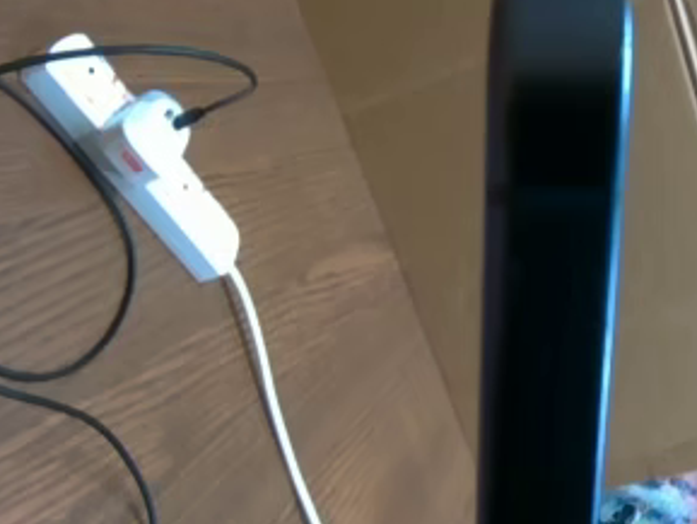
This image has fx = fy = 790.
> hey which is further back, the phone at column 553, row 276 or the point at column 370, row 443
Probably the point at column 370, row 443.
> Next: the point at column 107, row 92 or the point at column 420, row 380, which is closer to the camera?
Should be the point at column 107, row 92.
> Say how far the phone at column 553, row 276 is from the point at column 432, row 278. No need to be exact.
approx 101 centimetres
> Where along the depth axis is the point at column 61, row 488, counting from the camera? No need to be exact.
Roughly 50 centimetres.
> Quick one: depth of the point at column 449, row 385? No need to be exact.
Approximately 108 centimetres.
